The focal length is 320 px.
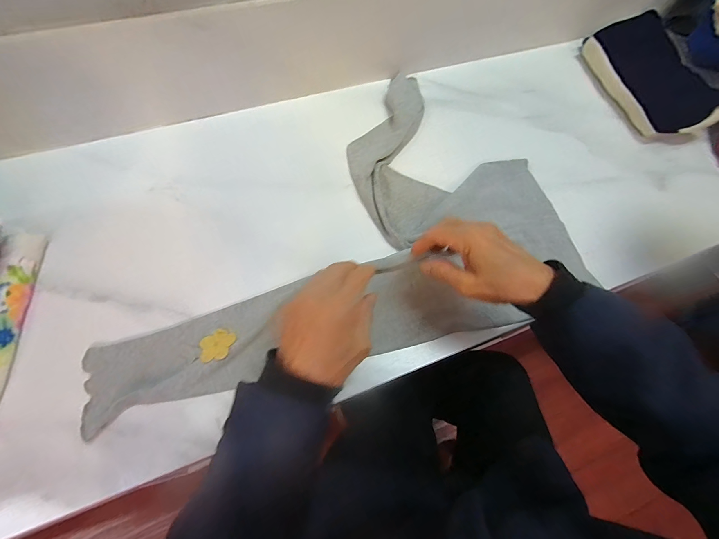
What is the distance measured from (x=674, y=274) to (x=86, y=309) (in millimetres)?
1901

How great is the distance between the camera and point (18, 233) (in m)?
0.393

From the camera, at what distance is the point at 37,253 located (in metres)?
0.390

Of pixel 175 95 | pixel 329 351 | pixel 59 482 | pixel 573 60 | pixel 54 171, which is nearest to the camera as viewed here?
pixel 329 351

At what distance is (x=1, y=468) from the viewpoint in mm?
311

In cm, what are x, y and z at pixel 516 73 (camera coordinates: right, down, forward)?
(30.1, -37.4, 61.8)

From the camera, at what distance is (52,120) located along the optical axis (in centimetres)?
47.0

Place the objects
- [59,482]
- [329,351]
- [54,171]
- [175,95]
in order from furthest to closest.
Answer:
[175,95] > [54,171] > [59,482] > [329,351]

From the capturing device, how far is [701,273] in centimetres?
127.0

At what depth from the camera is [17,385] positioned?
1.107 feet

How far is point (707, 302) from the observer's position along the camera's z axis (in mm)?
1062

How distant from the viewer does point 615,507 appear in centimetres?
49.7

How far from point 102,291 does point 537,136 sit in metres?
0.703

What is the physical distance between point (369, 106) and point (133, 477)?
586mm

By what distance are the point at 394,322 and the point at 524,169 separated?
32.1 centimetres

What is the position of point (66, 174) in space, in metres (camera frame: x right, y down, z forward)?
(-0.396, -0.129, 0.437)

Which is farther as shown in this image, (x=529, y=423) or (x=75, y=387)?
(x=529, y=423)

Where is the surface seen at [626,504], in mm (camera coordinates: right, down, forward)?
(405, 355, 489)

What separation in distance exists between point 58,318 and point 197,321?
15.8 centimetres

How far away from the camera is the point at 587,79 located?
622 millimetres

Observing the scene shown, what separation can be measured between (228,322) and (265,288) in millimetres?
58

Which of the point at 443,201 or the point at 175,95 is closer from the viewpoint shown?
the point at 443,201

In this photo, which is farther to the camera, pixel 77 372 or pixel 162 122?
pixel 162 122
